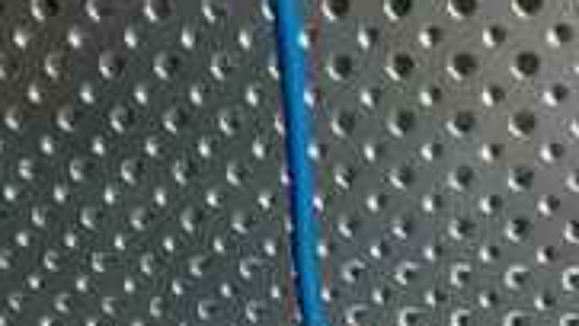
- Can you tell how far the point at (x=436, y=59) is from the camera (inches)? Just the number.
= 11.7
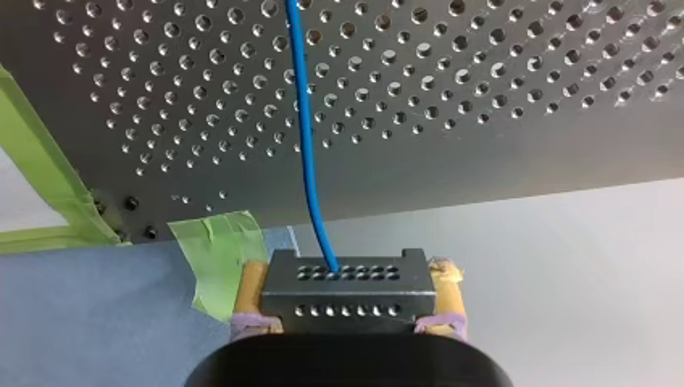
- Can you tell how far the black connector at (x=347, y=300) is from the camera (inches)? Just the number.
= 4.1
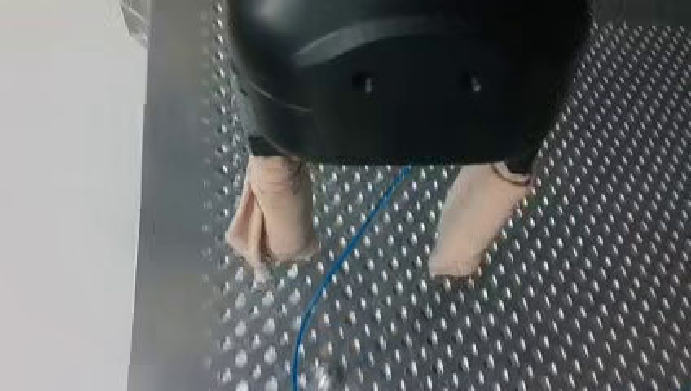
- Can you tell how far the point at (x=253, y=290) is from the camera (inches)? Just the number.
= 14.5
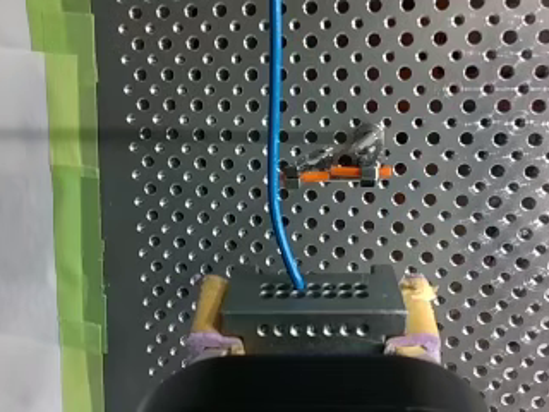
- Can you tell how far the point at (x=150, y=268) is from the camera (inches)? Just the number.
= 15.1
